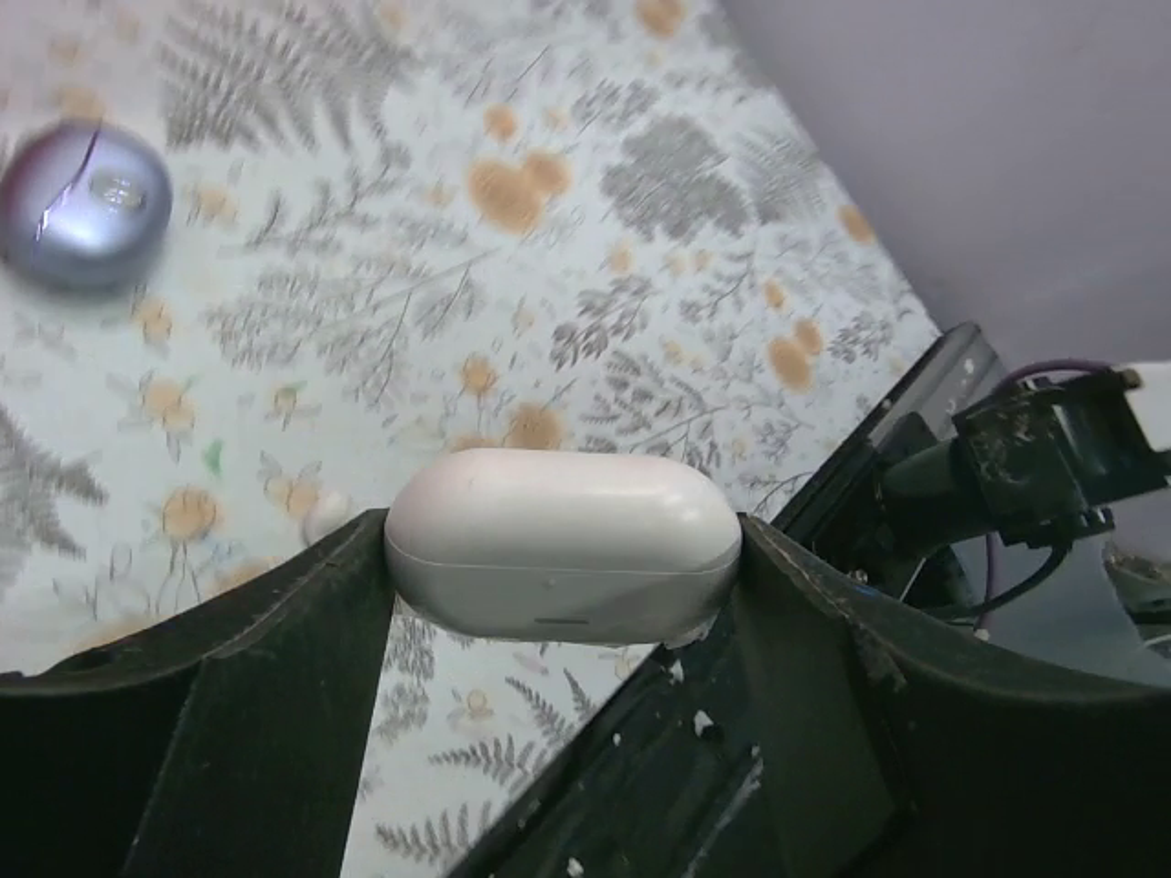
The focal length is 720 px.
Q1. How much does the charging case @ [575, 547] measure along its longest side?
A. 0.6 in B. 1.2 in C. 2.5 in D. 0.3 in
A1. C

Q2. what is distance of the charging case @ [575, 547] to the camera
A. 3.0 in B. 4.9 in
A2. B

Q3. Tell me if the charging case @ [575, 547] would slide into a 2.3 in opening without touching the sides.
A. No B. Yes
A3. B

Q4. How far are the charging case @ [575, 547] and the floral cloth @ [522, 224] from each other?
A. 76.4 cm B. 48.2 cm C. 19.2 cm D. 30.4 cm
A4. D

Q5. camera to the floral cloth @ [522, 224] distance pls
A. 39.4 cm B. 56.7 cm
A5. A

